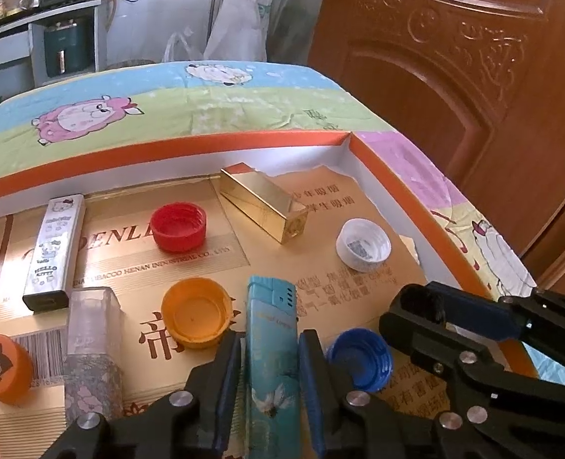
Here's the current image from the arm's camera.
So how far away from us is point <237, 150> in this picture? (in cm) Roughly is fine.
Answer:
20 centimetres
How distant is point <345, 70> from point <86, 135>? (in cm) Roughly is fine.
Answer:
73 centimetres
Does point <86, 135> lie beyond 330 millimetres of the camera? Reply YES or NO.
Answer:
NO
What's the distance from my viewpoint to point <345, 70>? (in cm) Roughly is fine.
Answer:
77 centimetres
